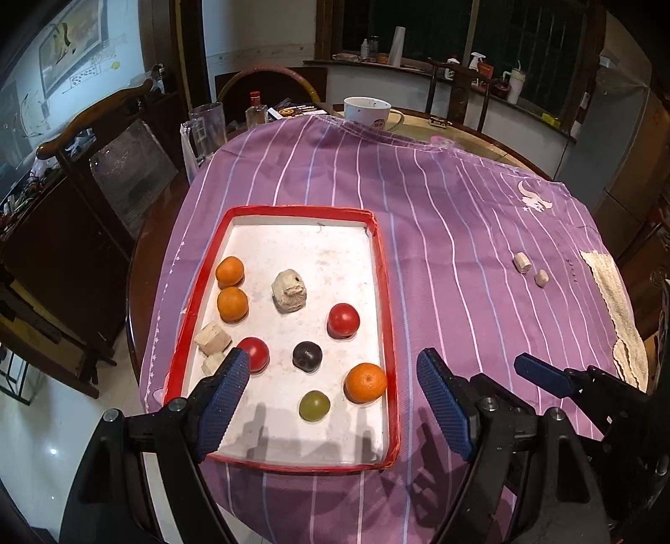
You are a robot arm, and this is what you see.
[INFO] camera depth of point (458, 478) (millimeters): 171
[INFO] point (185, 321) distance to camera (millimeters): 230
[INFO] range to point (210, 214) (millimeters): 341
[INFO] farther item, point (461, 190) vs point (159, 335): point (461, 190)
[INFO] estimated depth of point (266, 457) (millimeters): 185
